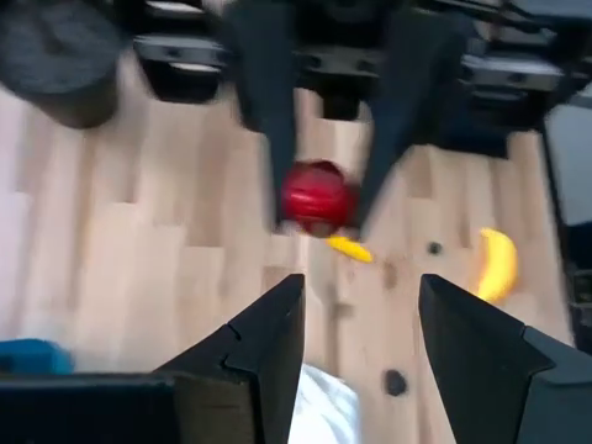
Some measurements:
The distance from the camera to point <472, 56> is 15.2cm.
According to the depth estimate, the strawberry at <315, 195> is 11.7cm from the camera.
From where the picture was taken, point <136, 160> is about 45.6cm away.
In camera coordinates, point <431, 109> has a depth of 14.8cm.
